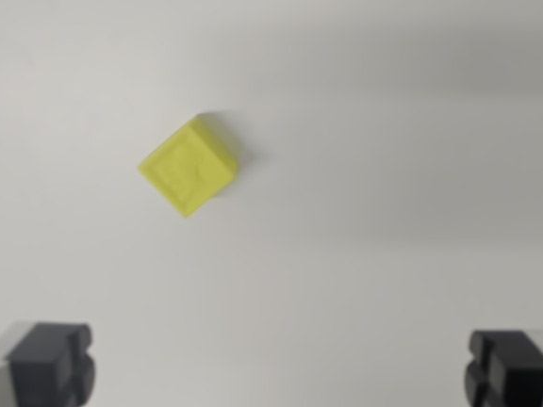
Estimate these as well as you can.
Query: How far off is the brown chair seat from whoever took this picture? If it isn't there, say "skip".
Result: skip
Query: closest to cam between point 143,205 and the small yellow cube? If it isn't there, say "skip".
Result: The small yellow cube
